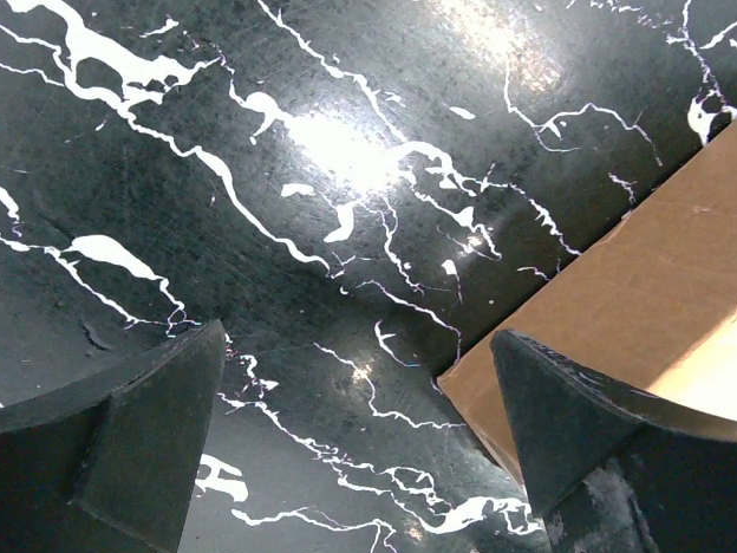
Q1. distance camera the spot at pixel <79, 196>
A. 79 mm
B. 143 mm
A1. B

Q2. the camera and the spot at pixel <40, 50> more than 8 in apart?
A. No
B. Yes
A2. A

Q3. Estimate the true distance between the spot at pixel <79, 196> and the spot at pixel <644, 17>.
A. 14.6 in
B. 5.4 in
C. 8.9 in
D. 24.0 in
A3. C

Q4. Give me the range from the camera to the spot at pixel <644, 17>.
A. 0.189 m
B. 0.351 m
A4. A

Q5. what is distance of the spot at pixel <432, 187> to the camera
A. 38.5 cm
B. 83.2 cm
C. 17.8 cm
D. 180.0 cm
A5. C

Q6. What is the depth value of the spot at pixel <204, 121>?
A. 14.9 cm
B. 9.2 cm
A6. A

